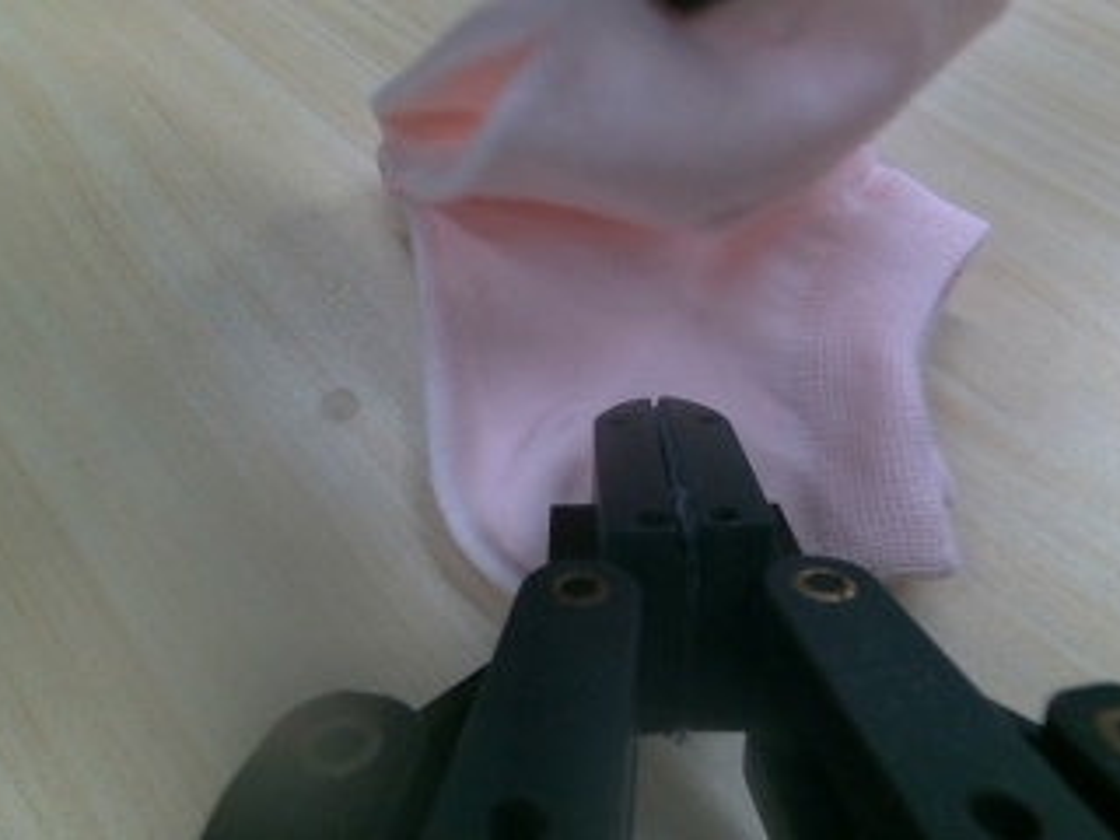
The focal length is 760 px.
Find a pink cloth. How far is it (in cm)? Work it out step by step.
Location: (673, 243)
Edge pixels: (425, 294), (939, 294)
Size in the image = 939 − 425 = 514 px
Physical size ≈ 7.6 cm
Distance = focal length × physical size / size in the image = 760 × 7.6 / 514 = 11.2 cm
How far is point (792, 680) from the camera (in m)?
0.063
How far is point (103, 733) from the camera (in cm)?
9.7
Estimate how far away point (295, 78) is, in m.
0.174
